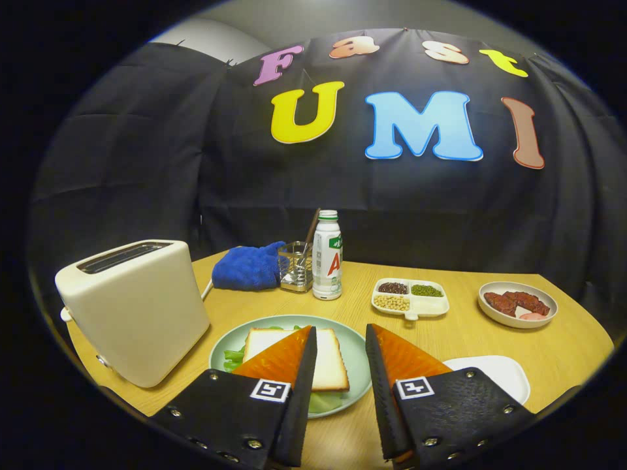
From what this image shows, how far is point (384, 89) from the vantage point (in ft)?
1.671

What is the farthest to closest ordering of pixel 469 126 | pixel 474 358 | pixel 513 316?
pixel 469 126 → pixel 513 316 → pixel 474 358

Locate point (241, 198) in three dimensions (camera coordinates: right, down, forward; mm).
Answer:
(-296, -173, 832)

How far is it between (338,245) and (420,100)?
0.562 m

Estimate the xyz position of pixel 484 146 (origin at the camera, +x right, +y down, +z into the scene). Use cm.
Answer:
(46.1, -29.7, 40.3)

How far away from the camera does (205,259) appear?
68.5 cm

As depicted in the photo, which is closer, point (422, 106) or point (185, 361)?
point (185, 361)

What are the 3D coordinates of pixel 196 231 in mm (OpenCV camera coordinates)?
(-619, -28, 1011)

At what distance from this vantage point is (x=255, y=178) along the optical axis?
2.579ft

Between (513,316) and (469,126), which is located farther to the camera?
(469,126)

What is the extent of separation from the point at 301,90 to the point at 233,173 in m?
0.481

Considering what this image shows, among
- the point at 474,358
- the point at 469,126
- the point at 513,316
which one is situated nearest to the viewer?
the point at 474,358

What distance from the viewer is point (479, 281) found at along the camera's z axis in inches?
17.02

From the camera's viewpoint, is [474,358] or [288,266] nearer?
[474,358]

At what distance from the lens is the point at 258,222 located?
810 mm

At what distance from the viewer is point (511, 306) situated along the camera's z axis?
25.7 centimetres

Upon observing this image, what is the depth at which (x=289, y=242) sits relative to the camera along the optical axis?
0.757 m

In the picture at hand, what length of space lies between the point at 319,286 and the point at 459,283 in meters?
0.359

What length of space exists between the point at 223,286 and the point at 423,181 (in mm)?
605

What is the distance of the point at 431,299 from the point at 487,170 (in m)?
0.439

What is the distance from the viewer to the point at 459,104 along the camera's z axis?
1.319 feet

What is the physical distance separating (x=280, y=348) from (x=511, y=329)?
39.7 cm

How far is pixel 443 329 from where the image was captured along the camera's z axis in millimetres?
275
